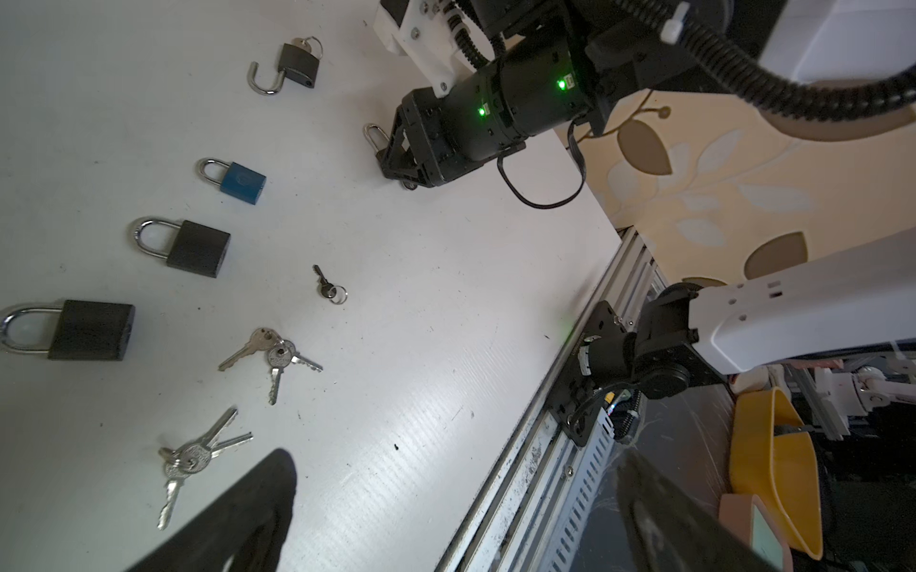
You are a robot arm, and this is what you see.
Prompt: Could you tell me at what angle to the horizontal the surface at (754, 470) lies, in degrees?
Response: 76

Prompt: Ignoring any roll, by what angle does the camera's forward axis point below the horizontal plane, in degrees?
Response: 53

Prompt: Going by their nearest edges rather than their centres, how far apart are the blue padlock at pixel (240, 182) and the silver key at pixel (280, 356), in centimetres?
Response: 10.5

